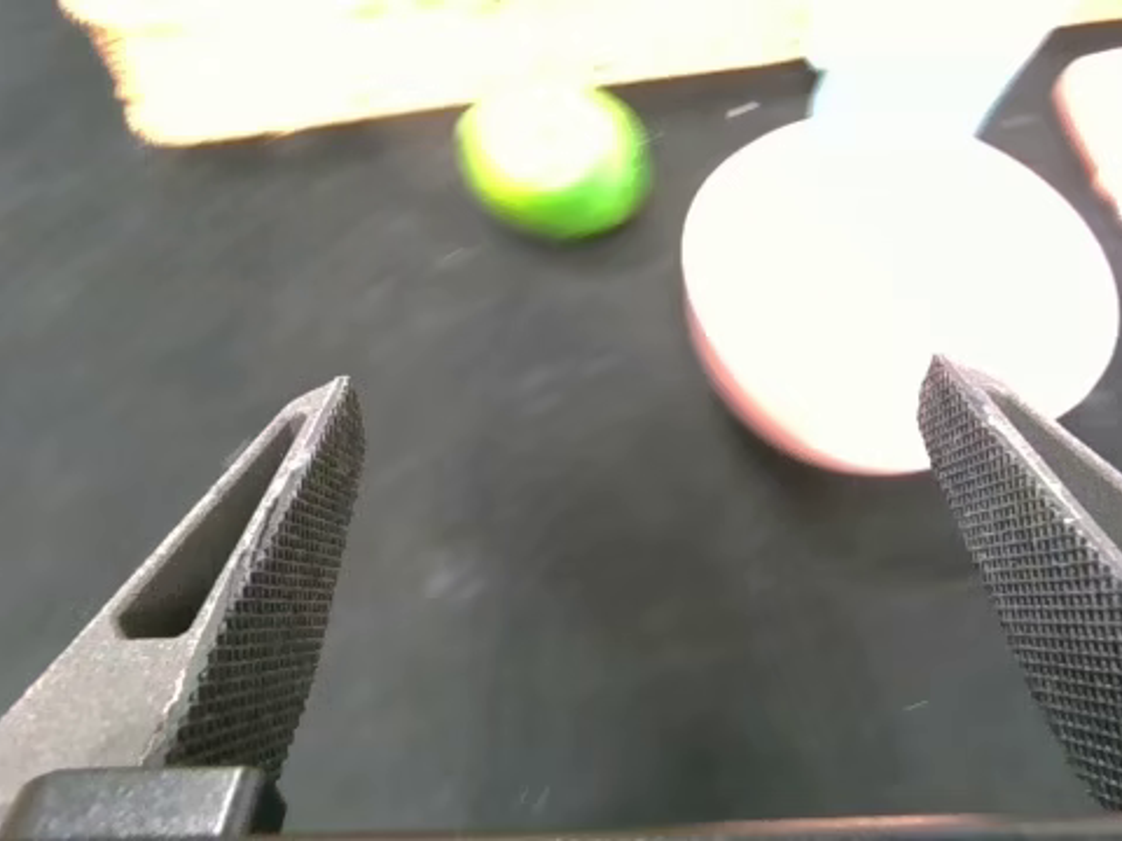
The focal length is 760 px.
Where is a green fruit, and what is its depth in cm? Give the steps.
Location: (555, 162)
Edges: (552, 87), (552, 237)
Apparent size = 237 - 87 = 150 px
Actual size: about 6.4 cm
Depth = focal length * actual size / apparent size = 760 * 6.4 / 150 = 32.4 cm
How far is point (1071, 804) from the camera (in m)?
0.263
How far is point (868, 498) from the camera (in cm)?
31.1
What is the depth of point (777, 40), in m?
0.425
